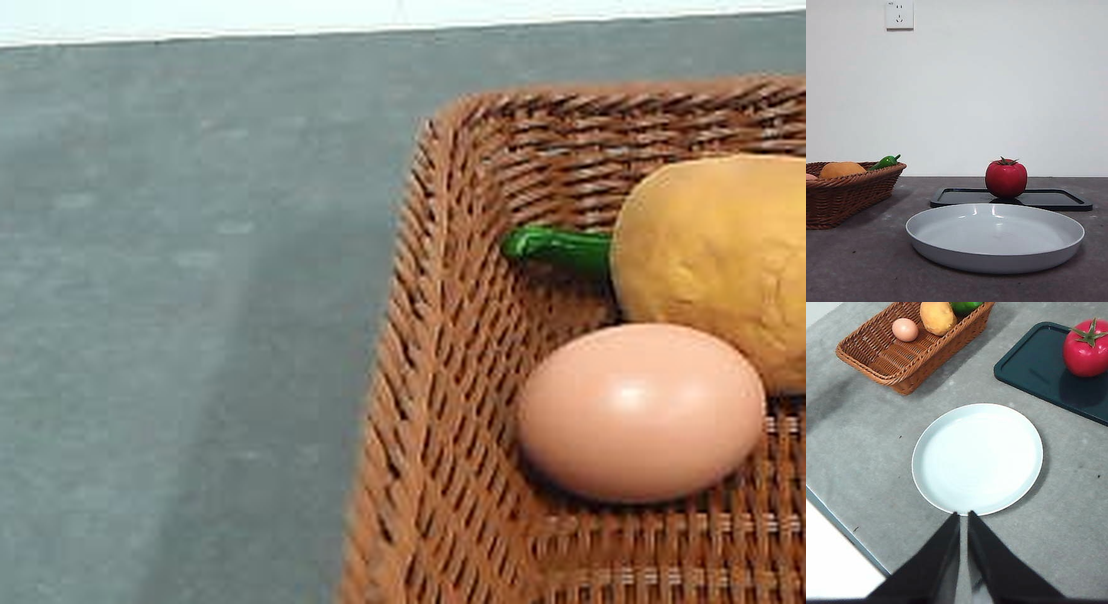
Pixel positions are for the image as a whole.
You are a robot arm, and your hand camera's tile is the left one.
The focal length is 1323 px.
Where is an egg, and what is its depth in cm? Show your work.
Position in the image: (641, 412)
Edge pixels: (518, 414), (766, 414)
Size in the image = 766 - 518 = 248 px
Actual size: about 5.8 cm
Depth = focal length * actual size / size in the image = 1323 * 5.8 / 248 = 30.9 cm
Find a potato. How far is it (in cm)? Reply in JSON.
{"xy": [795, 269], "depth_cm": 32.5}
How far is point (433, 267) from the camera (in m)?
0.327
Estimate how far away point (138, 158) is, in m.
0.570
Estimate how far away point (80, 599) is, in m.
0.323
